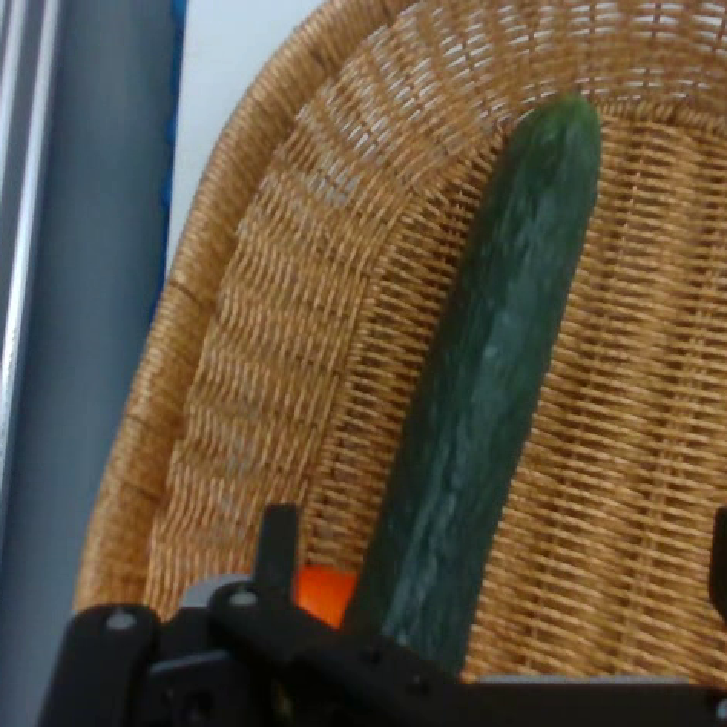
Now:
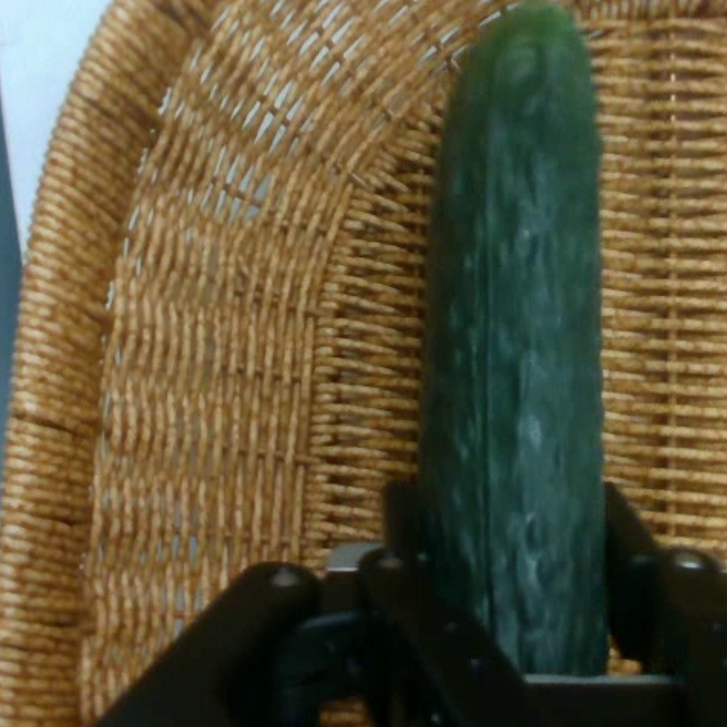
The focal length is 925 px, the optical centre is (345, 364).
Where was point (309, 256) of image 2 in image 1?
[372, 235]
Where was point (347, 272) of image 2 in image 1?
[396, 251]
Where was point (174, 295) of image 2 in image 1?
[277, 239]
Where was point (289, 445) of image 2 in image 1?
[331, 358]
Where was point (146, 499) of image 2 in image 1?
[231, 366]
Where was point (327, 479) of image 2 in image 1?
[352, 386]
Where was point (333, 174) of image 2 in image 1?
[400, 183]
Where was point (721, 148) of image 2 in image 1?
[661, 212]
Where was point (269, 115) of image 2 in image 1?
[365, 135]
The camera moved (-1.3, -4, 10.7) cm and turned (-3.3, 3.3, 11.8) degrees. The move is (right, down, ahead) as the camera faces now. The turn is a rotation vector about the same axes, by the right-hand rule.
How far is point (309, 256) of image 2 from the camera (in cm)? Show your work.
Match in image 1: (372, 235)
Lens distortion: small
With the camera's turn undone = (372, 235) rotated by (3.3, -3.3, -11.8) degrees = (286, 183)
Parallax in y = 183 - 256 = -73 px
Pixels from centre = 183 - 364 = -181 px
Depth = (focal length * move down - pixels from centre * move ahead) / parallax = (925 * (-4) - (-181) * 10.7) / (-73) = (-3700 - (-1936.7)) / (-73) = -1763.3 / (-73) = 24.2 cm
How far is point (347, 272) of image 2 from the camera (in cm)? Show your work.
Match in image 1: (396, 251)
Lens distortion: small
With the camera's turn undone = (396, 251) rotated by (3.3, -3.3, -11.8) degrees = (313, 194)
Parallax in y = 194 - 272 = -78 px
Pixels from centre = 194 - 364 = -170 px
Depth = (focal length * move down - pixels from centre * move ahead) / parallax = (925 * (-4) - (-170) * 10.7) / (-78) = (-3700 - (-1819)) / (-78) = -1881 / (-78) = 24.1 cm
